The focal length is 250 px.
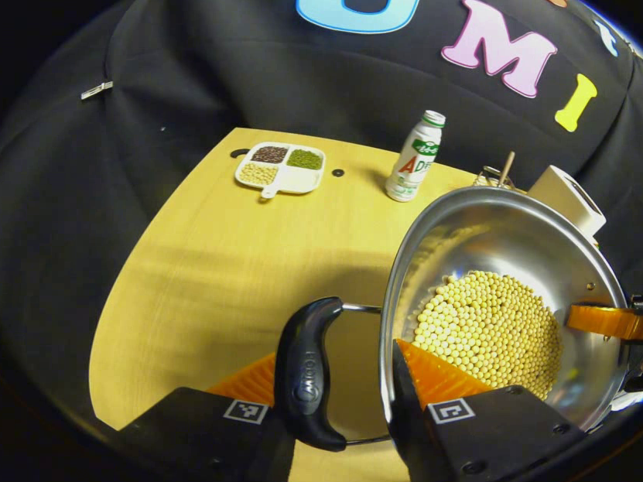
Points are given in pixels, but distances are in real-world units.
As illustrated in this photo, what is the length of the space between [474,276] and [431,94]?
56.7 cm

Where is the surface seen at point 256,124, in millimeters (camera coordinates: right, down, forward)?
(-184, -352, 587)

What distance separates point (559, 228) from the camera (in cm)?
17.1

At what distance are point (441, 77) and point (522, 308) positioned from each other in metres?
0.621

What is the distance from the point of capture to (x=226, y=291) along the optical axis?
304 millimetres

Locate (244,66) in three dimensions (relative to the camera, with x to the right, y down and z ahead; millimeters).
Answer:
(-206, -479, 444)

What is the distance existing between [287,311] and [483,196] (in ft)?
0.858

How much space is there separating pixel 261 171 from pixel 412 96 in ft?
1.440

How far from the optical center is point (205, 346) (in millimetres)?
252

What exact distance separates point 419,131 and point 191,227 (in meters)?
0.415

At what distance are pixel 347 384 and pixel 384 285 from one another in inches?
6.48

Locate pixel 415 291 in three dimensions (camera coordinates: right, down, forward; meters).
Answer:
(0.073, 0.046, 0.181)

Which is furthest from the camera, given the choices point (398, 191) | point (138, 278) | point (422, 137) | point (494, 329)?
point (398, 191)

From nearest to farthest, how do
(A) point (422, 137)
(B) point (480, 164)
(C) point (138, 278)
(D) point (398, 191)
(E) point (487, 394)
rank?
(E) point (487, 394), (C) point (138, 278), (A) point (422, 137), (D) point (398, 191), (B) point (480, 164)

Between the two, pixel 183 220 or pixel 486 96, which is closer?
pixel 183 220

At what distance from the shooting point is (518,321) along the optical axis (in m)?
0.175

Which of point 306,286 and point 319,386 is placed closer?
point 319,386

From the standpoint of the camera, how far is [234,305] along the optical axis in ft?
0.962

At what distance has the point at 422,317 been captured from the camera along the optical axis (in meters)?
0.177

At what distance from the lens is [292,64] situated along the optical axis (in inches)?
17.76

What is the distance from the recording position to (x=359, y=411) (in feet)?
0.726

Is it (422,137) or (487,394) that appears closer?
(487,394)

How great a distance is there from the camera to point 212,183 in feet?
1.421
